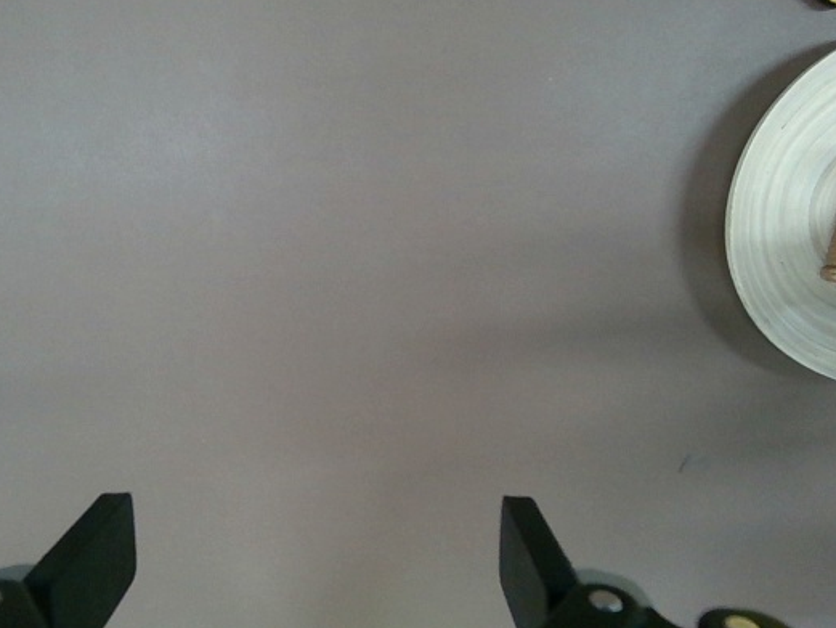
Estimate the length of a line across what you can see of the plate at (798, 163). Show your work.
Real size ≈ 23.1 cm
Edges: (795, 81), (795, 358)
Apparent size = 358 - 81 = 277 px
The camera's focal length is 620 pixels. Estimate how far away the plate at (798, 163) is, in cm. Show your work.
Distance = focal length * real size / apparent size = 620 * 23.1 / 277 = 51.7 cm
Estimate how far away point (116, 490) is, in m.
0.611
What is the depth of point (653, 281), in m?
0.559
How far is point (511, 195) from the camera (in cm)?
54.7
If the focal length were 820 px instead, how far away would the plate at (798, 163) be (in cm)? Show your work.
Distance = focal length * real size / apparent size = 820 * 23.1 / 277 = 68.4 cm
